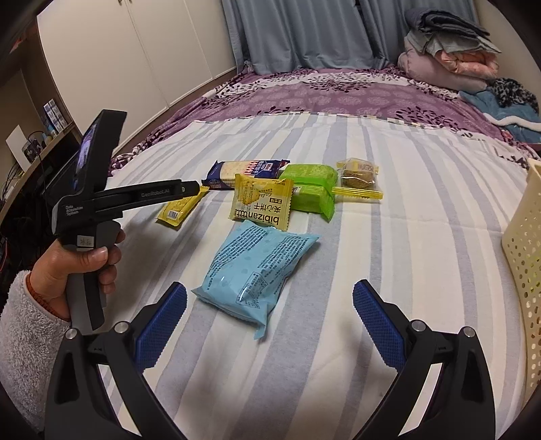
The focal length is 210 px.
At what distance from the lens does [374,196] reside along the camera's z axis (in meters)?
0.205

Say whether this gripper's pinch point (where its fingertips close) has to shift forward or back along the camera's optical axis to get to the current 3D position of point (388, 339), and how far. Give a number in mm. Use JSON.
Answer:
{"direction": "back", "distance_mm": 63}

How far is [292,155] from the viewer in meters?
0.317

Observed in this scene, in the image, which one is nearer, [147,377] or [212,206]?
[147,377]

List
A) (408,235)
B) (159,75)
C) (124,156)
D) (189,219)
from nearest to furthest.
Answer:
(408,235)
(189,219)
(124,156)
(159,75)

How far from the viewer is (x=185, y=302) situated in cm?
10.6

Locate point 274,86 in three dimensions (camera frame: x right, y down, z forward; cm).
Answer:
(2.5, -70.7, 90.9)

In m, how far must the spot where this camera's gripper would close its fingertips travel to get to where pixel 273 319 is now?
0.047

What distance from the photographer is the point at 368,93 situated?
66.8cm

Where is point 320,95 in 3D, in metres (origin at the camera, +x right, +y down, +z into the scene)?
(0.202, -0.510, 0.707)

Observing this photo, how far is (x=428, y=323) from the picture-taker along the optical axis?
11.4cm

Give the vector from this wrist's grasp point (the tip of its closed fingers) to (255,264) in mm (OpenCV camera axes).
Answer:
(-12, -5, 28)

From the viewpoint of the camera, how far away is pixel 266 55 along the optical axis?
1.085 m

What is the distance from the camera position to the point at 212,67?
0.997 m

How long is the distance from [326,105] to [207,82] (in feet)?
2.654

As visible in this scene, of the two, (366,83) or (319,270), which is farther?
(366,83)

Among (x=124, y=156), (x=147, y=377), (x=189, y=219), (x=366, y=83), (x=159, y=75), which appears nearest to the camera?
(x=147, y=377)

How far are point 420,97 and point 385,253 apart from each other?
921 mm

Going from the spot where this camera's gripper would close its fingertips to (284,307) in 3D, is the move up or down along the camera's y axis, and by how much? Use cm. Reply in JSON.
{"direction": "down", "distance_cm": 3.2}

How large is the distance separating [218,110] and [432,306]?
37.74 inches

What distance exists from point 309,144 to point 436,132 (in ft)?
1.468

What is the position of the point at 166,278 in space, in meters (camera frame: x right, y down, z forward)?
(-0.112, 0.060, 0.201)

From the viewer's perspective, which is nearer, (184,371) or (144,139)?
(184,371)

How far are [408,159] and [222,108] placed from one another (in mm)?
819

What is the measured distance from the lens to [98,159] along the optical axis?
0.127 m

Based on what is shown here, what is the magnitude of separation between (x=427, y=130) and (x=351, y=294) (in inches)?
23.41

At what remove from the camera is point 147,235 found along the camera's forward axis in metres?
0.257
